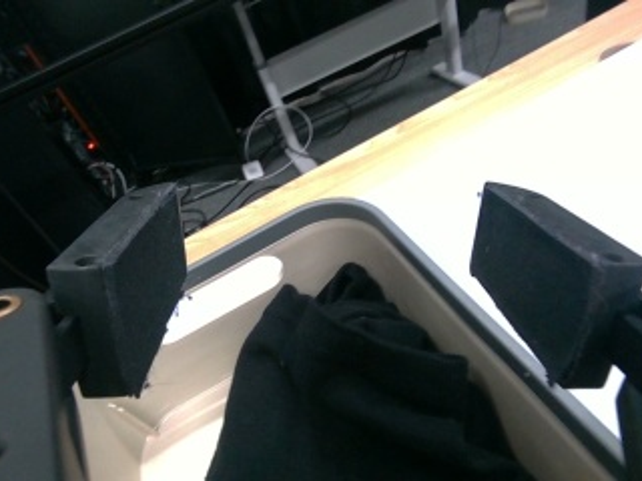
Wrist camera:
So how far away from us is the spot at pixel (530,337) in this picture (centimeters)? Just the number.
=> 9.4
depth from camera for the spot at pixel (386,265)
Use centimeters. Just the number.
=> 22.2
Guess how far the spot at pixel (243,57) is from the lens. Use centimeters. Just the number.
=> 147.4
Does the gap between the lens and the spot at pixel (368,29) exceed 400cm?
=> No
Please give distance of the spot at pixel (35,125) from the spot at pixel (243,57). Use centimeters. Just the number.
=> 68.7
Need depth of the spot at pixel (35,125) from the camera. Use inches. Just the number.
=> 43.8
